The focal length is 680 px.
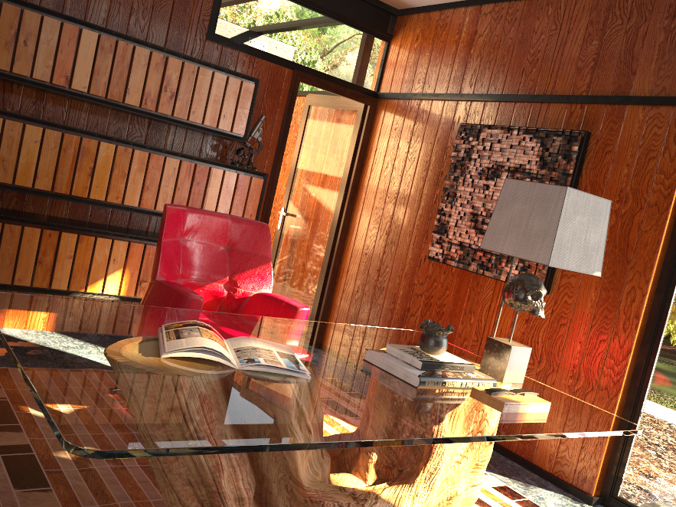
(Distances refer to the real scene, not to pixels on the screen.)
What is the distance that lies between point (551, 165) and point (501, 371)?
1.56 meters

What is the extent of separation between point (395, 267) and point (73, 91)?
7.46ft

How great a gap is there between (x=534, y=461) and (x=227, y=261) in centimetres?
189

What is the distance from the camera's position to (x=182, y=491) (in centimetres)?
181

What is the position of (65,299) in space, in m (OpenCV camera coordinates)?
(-0.88, 0.15, 2.20)

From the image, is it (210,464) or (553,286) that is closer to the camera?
(210,464)

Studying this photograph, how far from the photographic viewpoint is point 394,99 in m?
4.85

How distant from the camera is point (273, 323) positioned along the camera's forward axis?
102 inches

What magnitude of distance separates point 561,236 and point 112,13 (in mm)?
2851

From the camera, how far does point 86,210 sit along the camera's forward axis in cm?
396

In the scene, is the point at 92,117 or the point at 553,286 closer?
the point at 553,286

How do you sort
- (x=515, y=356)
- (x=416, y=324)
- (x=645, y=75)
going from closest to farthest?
(x=515, y=356) → (x=645, y=75) → (x=416, y=324)

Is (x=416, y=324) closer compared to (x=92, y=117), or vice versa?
(x=92, y=117)

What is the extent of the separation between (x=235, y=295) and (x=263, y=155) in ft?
5.06

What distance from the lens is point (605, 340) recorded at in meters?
3.32

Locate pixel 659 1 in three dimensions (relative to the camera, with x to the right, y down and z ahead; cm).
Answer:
(157, -123, 334)

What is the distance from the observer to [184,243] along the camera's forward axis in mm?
3210

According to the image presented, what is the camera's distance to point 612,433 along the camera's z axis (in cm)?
215

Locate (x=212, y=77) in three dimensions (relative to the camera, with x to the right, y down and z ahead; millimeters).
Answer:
(-727, -1017, 3927)

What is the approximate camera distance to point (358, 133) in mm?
5049

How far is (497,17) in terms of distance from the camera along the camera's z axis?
418 cm

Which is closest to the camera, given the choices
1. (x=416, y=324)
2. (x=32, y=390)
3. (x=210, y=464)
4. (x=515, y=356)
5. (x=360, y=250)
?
(x=32, y=390)

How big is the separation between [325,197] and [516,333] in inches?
79.5
